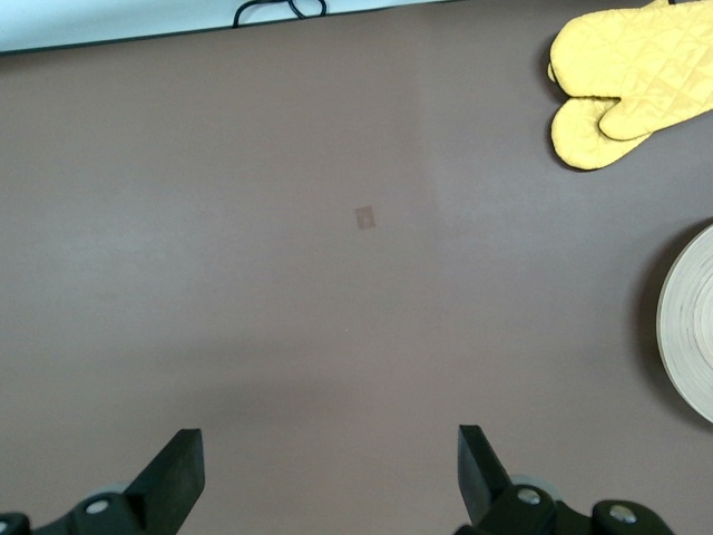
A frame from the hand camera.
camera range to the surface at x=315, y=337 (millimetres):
601
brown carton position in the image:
No brown carton in view
